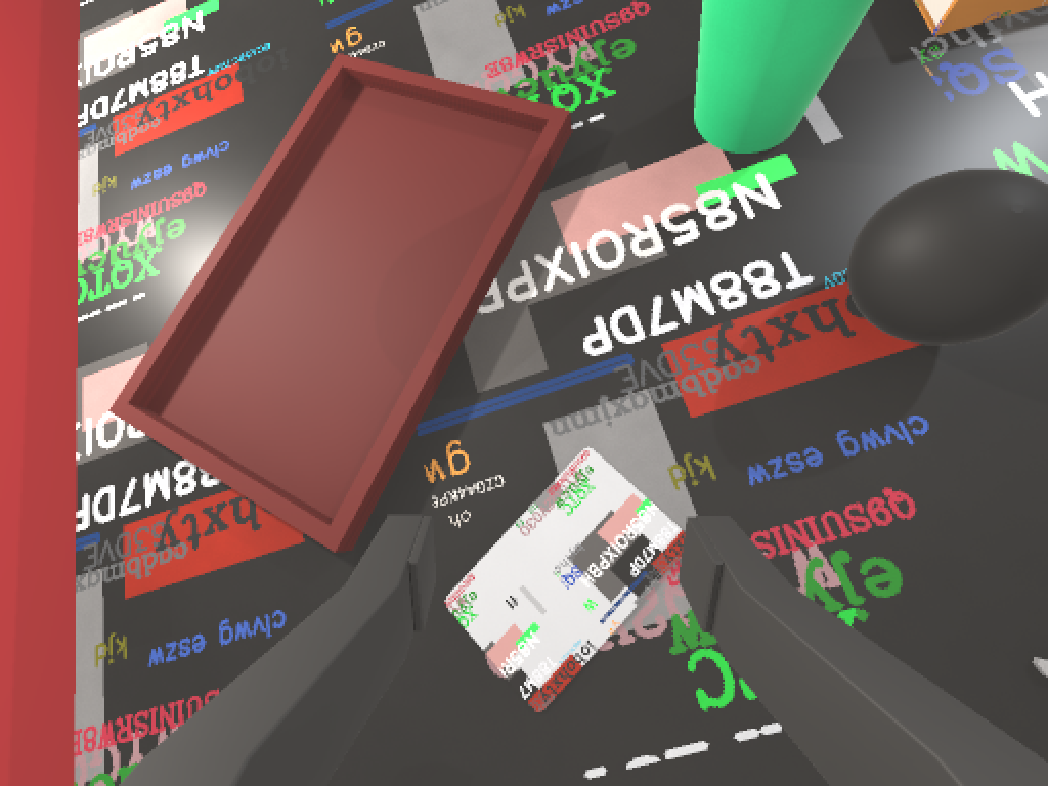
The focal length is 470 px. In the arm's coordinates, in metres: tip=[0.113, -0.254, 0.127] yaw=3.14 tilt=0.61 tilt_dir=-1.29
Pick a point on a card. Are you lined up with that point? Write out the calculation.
Card: at (565, 576)
Where the gripper would land if lowered vertically: (579, 536)
Error right in the image: about -0.005 m
Error up in the image: about -0.014 m
Image right, in the arm's axes = (cos(yaw), sin(yaw)) = (cos(3.14), sin(3.14)) = (-1.000, 0.002)
Image up, in the arm's axes = (-sin(yaw), cos(yaw)) = (-0.002, -1.000)
Move = error right * image right + error up * image up = -0.005 * (-1.000, 0.002) + (-0.014) * (-0.002, -1.000) = (0.005, 0.014) m
Target = tip + move = (0.113, -0.254) + (0.005, 0.014) = (0.118, -0.240) m
Length of the move = sqrt(0.005^2 + 0.014^2) = 0.015 m
Lined up (within 0.02 m)? 0.015 < 0.02, so yes
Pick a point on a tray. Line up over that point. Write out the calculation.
Tray: at (344, 291)
Where the gripper would land if lowered vertically: (579, 536)
Error right in the image: about -0.112 m
Error up in the image: about 0.115 m
Image right, in the arm's axes = (cos(yaw), sin(yaw)) = (cos(3.14), sin(3.14)) = (-1.000, 0.002)
Image up, in the arm's axes = (-sin(yaw), cos(yaw)) = (-0.002, -1.000)
Move = error right * image right + error up * image up = -0.112 * (-1.000, 0.002) + 0.115 * (-0.002, -1.000) = (0.112, -0.115) m
Target = tip + move = (0.113, -0.254) + (0.112, -0.115) = (0.225, -0.369) m
Length of the move = sqrt(0.112^2 + (-0.115)^2) = 0.161 m
Lined up before moving (within 0.02 m)? 0.161 >= 0.02, so no
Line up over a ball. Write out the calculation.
Ball: at (954, 256)
Where the gripper would land if lowered vertically: (579, 536)
Error right in the image: about 0.116 m
Error up in the image: about 0.081 m
Image right, in the arm's axes = (cos(yaw), sin(yaw)) = (cos(3.14), sin(3.14)) = (-1.000, 0.002)
Image up, in the arm's axes = (-sin(yaw), cos(yaw)) = (-0.002, -1.000)
Move = error right * image right + error up * image up = 0.116 * (-1.000, 0.002) + 0.081 * (-0.002, -1.000) = (-0.116, -0.081) m
Target = tip + move = (0.113, -0.254) + (-0.116, -0.081) = (-0.003, -0.335) m
Length of the move = sqrt((-0.116)^2 + (-0.081)^2) = 0.141 m
Lined up before moving (within 0.02 m)? 0.141 >= 0.02, so no
